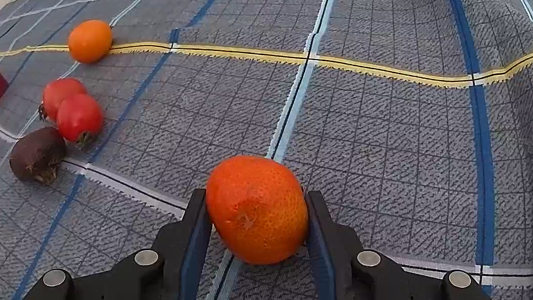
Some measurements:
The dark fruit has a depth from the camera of 14.8 cm.
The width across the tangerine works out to 3.1 cm.
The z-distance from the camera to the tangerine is 9.4 cm.
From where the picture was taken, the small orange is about 22.6 cm away.
